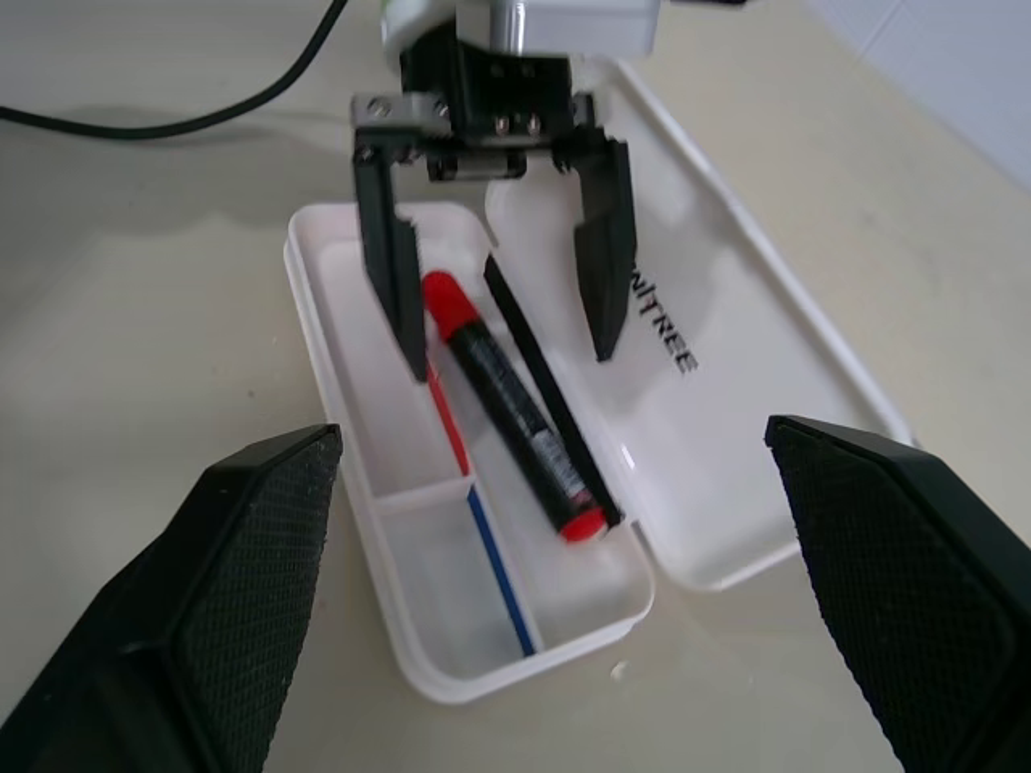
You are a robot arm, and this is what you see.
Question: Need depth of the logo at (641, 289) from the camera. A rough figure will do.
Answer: 23 cm

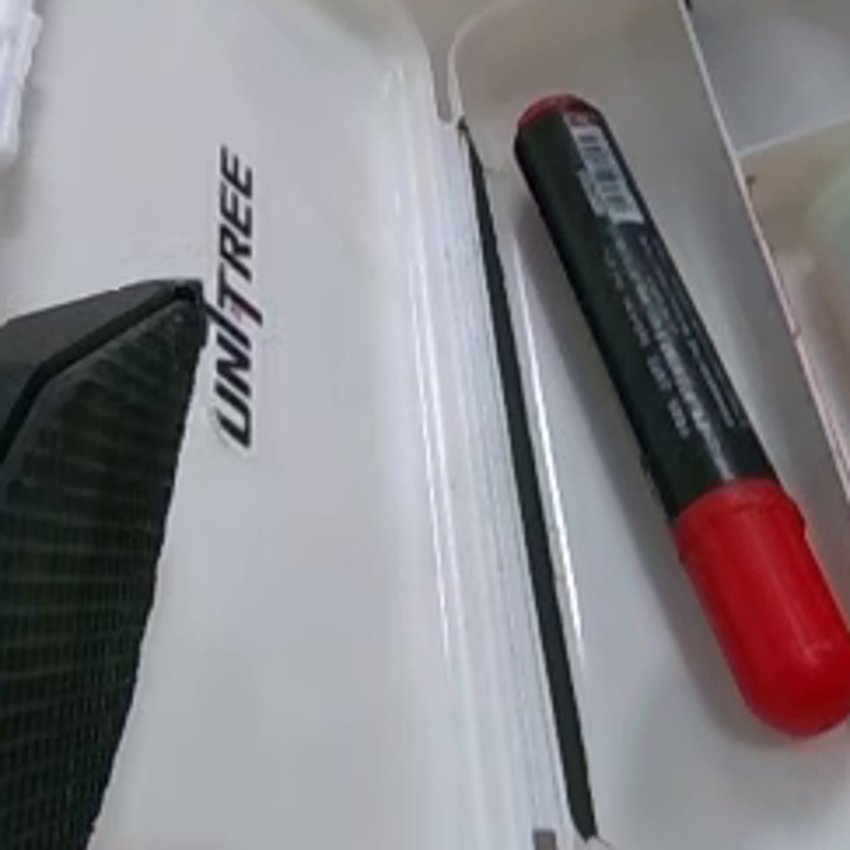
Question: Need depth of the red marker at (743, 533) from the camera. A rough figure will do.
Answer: 19 cm

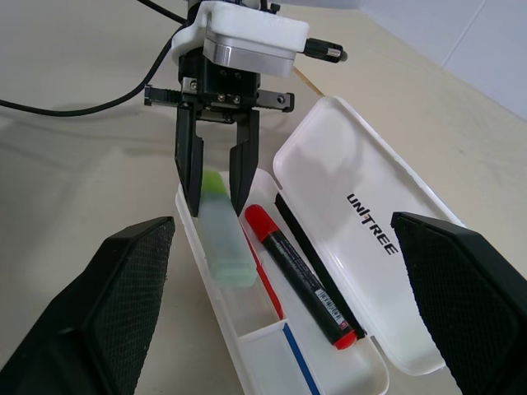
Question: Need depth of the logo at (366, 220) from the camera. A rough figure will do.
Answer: 23 cm

